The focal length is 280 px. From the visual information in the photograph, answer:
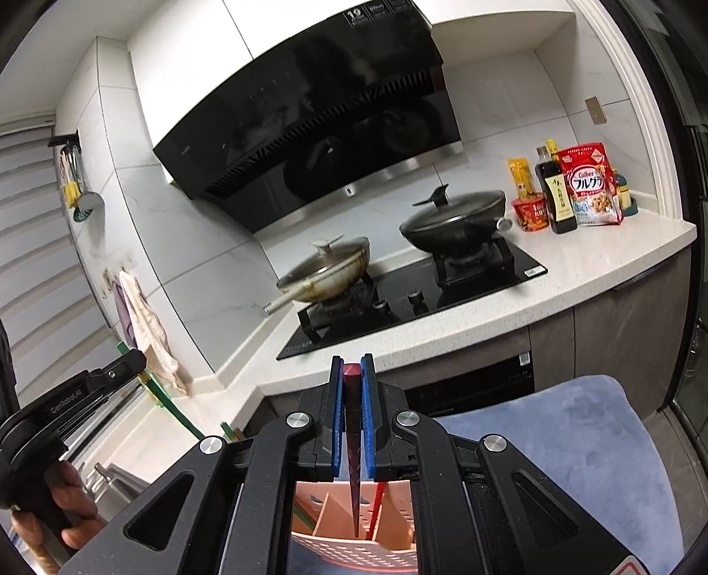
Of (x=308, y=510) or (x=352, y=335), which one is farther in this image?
(x=352, y=335)

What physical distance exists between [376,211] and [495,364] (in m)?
0.717

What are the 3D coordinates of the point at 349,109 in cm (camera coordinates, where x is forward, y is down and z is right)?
(71.6, -52.8, -1.4)

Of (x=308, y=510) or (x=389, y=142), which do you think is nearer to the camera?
(x=308, y=510)

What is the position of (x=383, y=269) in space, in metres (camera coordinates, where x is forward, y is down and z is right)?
(1.098, -0.071, 0.116)

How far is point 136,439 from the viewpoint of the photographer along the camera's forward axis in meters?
0.622

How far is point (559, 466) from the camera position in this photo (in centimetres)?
22.8

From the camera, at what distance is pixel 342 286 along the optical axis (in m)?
0.794

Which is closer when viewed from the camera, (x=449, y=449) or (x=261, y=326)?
(x=449, y=449)

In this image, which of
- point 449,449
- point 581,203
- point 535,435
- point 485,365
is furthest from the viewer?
point 581,203

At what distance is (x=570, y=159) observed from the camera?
59.8cm

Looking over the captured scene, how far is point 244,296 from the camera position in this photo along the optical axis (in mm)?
985

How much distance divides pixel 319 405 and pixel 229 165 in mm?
866

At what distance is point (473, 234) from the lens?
64.2 centimetres

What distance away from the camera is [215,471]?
0.051m

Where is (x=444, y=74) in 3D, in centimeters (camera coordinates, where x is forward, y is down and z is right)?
(79.4, -81.0, 34.2)

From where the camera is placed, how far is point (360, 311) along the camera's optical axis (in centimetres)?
81.8

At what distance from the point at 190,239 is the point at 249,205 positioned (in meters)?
0.271

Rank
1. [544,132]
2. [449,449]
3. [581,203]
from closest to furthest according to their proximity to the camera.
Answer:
[449,449] < [581,203] < [544,132]

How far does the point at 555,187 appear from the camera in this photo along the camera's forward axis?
628 millimetres

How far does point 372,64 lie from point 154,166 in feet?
2.451

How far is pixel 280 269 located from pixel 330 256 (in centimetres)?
47.9

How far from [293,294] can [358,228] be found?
0.510 m
